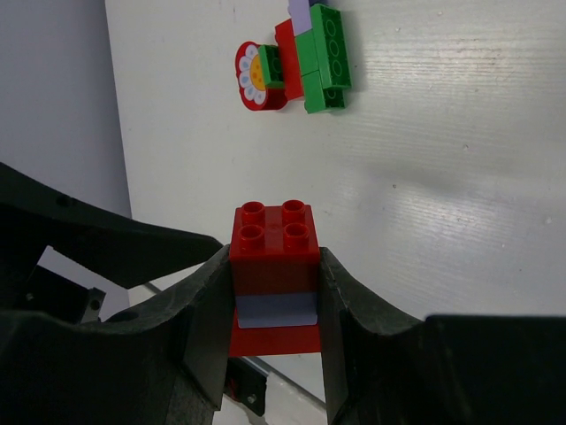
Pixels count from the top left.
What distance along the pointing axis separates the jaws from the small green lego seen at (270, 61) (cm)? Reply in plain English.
The forward distance from the fingertips along the approach axis to the small green lego seen at (270, 61) is 20.5 cm.
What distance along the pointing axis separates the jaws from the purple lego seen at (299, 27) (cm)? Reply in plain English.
The forward distance from the fingertips along the approach axis to the purple lego seen at (299, 27) is 20.8 cm.
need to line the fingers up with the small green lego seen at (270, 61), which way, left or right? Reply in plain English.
Relative to the gripper, the small green lego seen at (270, 61) is on the left.
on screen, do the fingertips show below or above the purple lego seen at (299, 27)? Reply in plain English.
The fingertips appear below the purple lego seen at (299, 27) in the picture.
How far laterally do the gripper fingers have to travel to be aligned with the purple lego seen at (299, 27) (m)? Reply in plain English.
Measured left/right from the fingertips, the purple lego seen at (299, 27) sits 0.011 m right.
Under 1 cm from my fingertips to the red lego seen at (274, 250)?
no
